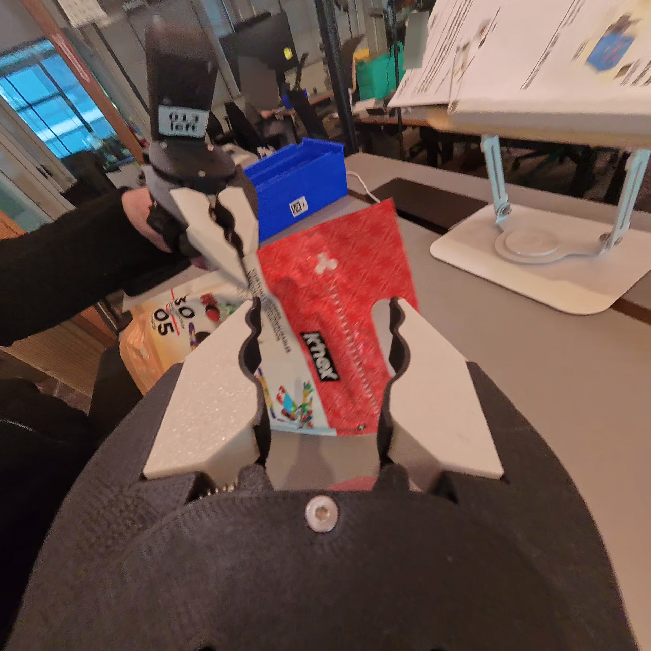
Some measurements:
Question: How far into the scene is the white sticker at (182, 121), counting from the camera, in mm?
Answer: About 235 mm.

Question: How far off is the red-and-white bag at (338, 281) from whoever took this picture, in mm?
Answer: Close to 176 mm.

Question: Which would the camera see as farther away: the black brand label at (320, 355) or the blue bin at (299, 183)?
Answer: The blue bin lies farther out.

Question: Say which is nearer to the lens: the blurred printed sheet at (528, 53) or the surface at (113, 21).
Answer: Going with the blurred printed sheet at (528, 53).

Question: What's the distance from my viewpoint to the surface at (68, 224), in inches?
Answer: I'd estimate 11.7 in.

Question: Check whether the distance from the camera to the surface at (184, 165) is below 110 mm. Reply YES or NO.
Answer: NO

